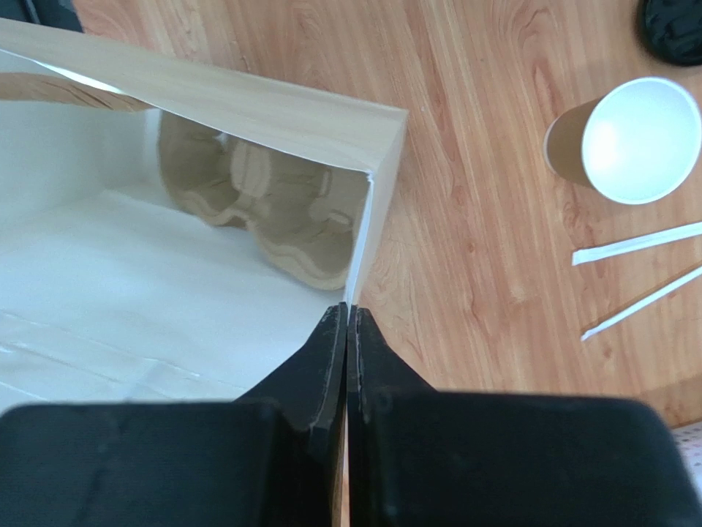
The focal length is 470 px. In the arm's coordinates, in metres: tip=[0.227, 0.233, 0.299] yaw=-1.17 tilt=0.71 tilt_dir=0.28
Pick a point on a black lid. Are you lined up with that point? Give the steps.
Black lid: at (689, 28)
Where the gripper would land, going straight down: (315, 225)
Gap right in the picture ≈ 0.323 m
Gap up in the picture ≈ 0.167 m
Picture right, in the arm's axes = (cos(yaw), sin(yaw)) = (cos(-1.17), sin(-1.17)) = (0.390, -0.921)
Picture up, in the arm's axes = (-sin(yaw), cos(yaw)) = (0.921, 0.390)
Move = gap right · picture right + gap up · picture up = 0.323 · (0.390, -0.921) + 0.167 · (0.921, 0.390) = (0.280, -0.232) m
Target = tip + move = (0.227, 0.233) + (0.280, -0.232) = (0.507, 0.001) m
Length of the move = √(0.280² + (-0.232)²) = 0.364 m
Lined up (within 0.02 m)? 0.364 ≥ 0.02, so no
